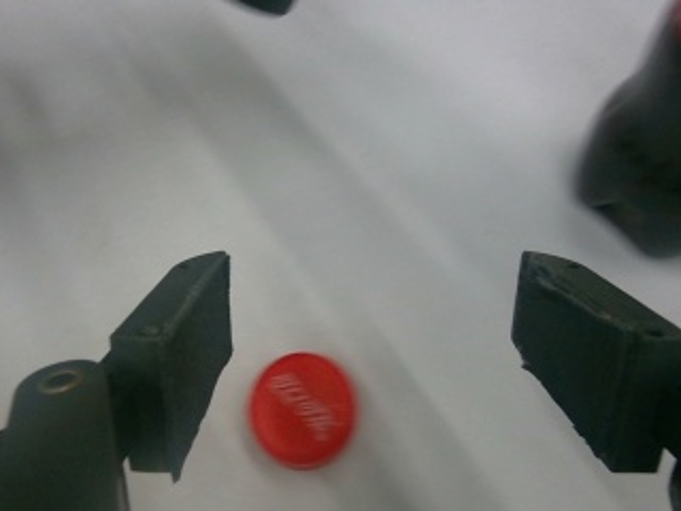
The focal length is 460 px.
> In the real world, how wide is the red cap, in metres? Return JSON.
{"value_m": 0.028}
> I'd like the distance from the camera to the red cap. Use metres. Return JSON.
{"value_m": 0.125}
